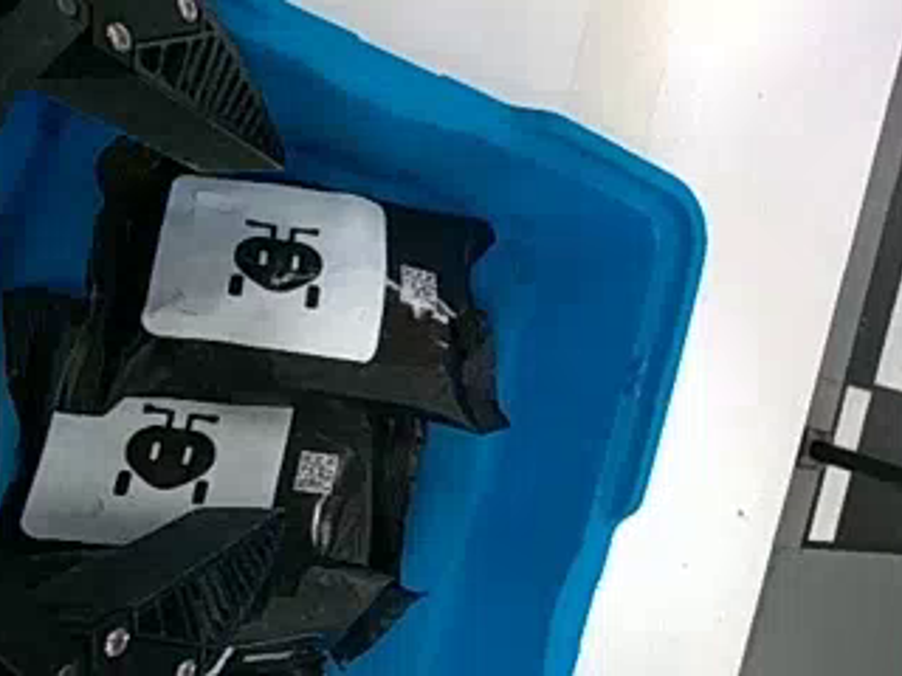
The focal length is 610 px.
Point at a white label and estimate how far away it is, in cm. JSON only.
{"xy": [269, 280], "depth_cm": 18.3}
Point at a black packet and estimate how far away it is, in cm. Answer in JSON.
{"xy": [427, 376], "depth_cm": 20.3}
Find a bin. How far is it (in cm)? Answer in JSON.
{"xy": [396, 136], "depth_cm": 19.6}
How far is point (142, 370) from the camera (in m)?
0.18
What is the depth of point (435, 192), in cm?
23.9
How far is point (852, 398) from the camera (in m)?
1.57
